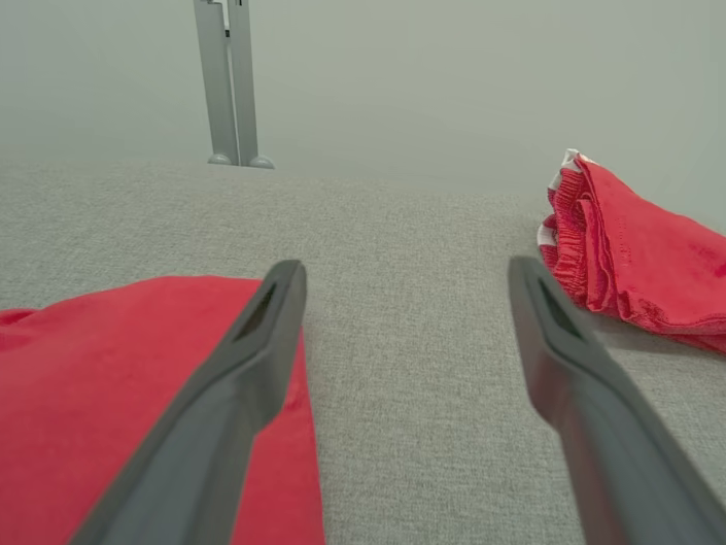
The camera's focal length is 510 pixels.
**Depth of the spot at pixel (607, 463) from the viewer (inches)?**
2.6 in.

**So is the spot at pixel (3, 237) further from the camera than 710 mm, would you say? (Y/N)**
N.

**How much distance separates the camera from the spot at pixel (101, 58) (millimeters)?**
762 mm.

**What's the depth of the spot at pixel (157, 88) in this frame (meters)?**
0.782 m.

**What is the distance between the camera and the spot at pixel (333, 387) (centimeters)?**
25.9 cm.

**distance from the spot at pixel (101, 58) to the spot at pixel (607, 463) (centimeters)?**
88.8 cm.

